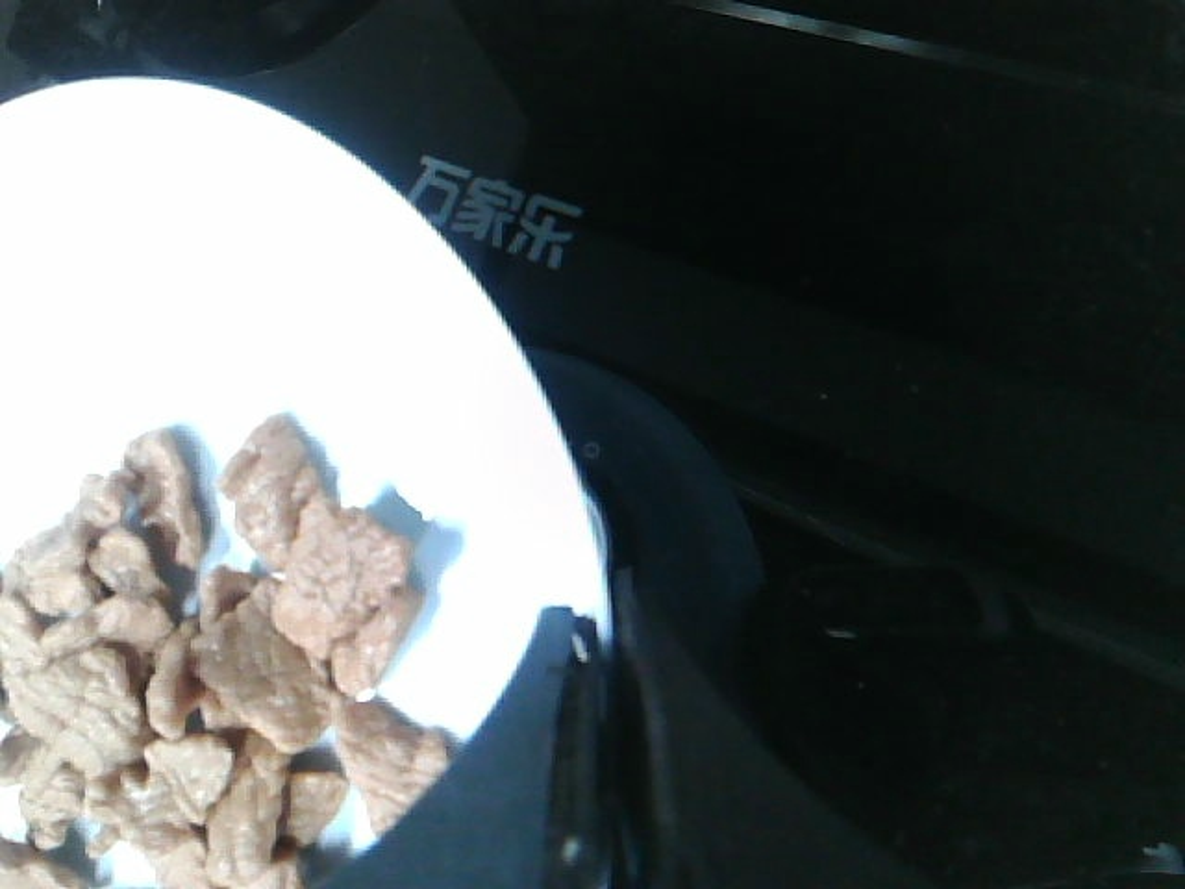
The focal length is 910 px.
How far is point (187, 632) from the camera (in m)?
0.14
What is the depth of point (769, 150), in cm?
19.2
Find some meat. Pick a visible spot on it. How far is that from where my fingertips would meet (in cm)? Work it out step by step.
Where the fingertips would meet: at (609, 673), depth ≈ 11.7 cm
Meat: at (269, 480), depth ≈ 14.3 cm
Forward = object depth − fingertip depth = 14.3 − 11.7 = 2.6 cm
Right of the fingertips ≈ -5.2 cm
Down from the fingertips ≈ -2.3 cm
Straight-line distance = √(forward² + right² + down²) = √(2.6² + (-5.2)² + (-2.3)²) = 6.3 cm
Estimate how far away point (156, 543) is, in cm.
15.1
